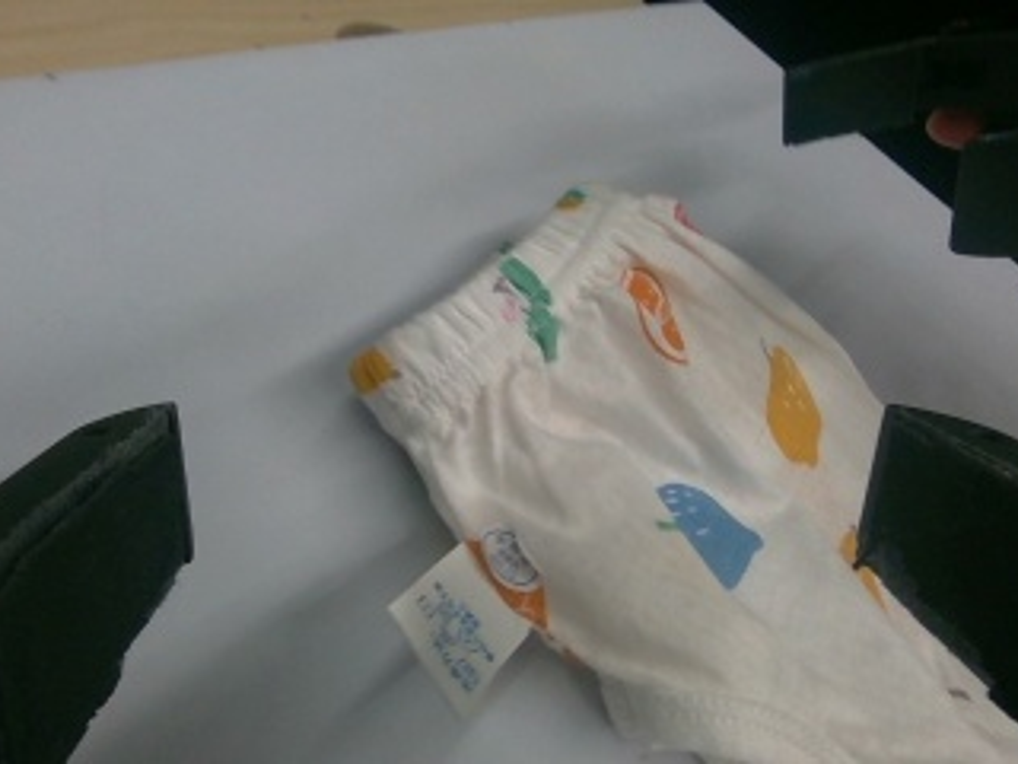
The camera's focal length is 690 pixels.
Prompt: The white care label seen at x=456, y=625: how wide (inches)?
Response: 0.8 in

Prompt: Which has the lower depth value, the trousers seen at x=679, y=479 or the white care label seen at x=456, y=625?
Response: The white care label

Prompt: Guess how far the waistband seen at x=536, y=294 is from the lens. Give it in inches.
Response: 6.2 in

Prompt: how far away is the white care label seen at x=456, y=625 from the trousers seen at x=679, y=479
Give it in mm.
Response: 66 mm

